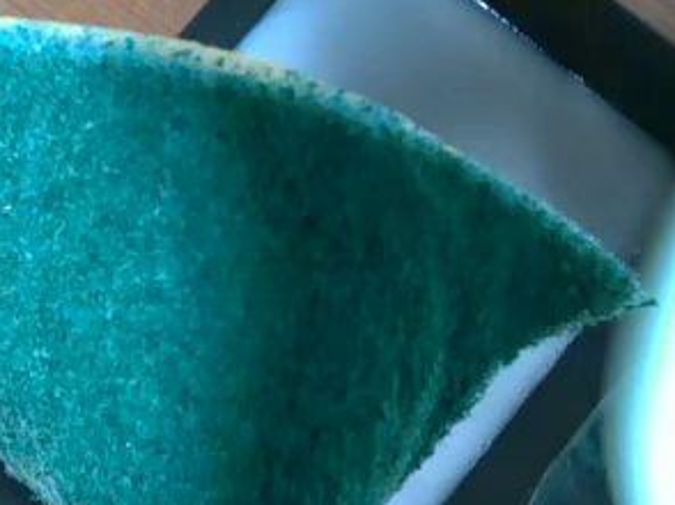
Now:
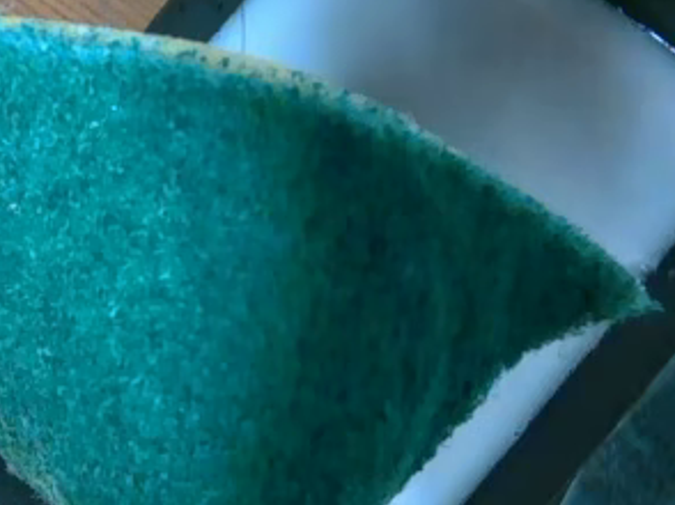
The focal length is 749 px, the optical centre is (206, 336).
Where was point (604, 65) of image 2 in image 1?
[553, 117]
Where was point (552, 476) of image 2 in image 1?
[514, 488]
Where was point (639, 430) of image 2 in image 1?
[593, 446]
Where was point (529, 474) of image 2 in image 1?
[493, 487]
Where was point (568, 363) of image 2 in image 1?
[527, 386]
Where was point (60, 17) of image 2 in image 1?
hidden
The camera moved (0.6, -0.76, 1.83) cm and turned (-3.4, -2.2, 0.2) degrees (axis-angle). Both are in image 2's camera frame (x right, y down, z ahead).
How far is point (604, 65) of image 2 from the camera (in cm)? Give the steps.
Same point in image 1: (553, 117)
Lens distortion: small
Corrected for the turn = (553, 117) rotated by (3.4, 2.2, -0.2) degrees = (595, 62)
Disparity in x = 595 - 604 = -9 px, too small to triangulate
Estimated depth ≈ 25.9 cm
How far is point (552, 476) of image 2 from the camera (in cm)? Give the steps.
Same point in image 1: (514, 488)
Lens distortion: small
Corrected for the turn = (514, 488) rotated by (3.4, 2.2, -0.2) degrees = (545, 443)
Disparity in y = 443 - 476 = -33 px
Pixels from centre = 443 - 336 = 107 px
Depth = (focal length × move down - pixels from centre × move ahead) / disparity = (749 × (-0.76) - 107 × 1.83) / (-33) = (-569.24 - 195.81) / (-33) = -765.05 / (-33) = 23.2 cm
